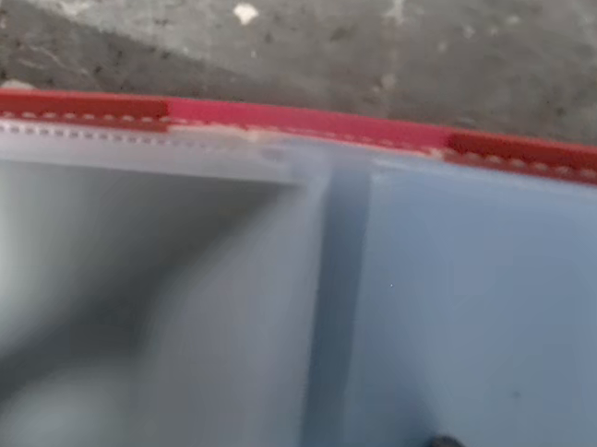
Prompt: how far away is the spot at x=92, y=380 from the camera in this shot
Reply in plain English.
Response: 8.4cm from the camera.

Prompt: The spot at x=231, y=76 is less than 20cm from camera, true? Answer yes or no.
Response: yes

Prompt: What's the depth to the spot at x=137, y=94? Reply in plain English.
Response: About 10.0cm.

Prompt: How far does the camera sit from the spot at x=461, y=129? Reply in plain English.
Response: It's about 10.0cm away.

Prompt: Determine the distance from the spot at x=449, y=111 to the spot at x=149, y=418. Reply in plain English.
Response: Close to 6.1cm.

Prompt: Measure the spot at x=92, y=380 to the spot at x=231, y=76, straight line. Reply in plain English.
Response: Straight line: 4.8cm.

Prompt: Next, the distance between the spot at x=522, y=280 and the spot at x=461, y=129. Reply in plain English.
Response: Roughly 2.2cm in a straight line.

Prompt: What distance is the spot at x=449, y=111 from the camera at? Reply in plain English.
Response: It's about 10.0cm away.

